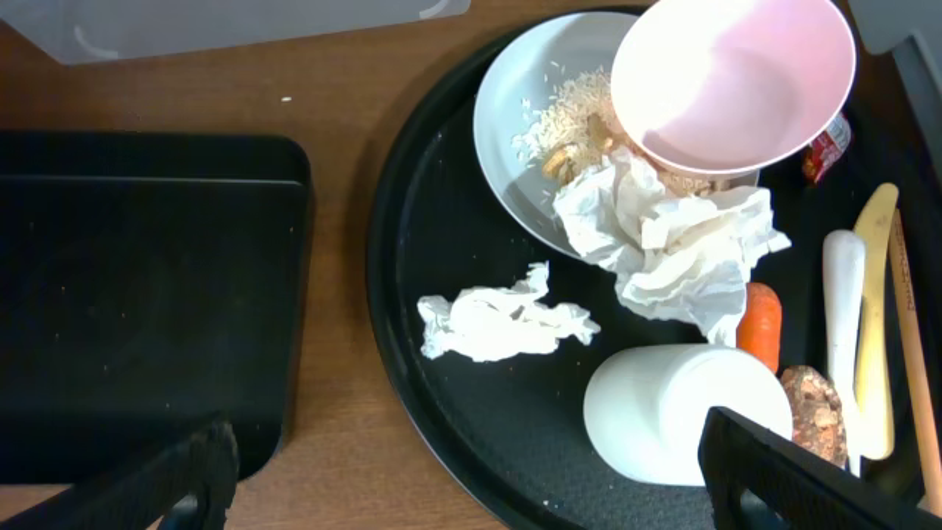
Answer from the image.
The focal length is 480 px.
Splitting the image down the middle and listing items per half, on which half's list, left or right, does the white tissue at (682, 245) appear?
right

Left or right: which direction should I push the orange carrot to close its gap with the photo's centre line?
left

